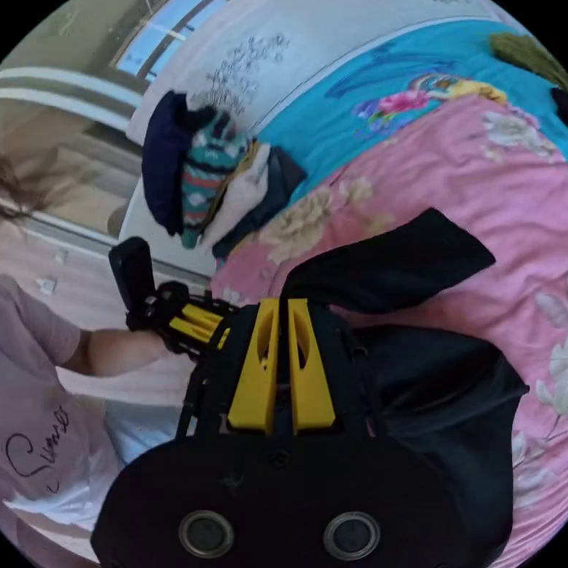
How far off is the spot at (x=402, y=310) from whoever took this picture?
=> 0.235 m
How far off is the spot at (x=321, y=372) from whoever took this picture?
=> 0.072 m
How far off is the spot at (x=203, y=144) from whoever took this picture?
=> 0.372 m
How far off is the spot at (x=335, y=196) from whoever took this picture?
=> 0.390 m
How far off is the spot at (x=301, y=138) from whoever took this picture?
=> 0.546 m
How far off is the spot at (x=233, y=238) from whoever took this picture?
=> 0.593 m
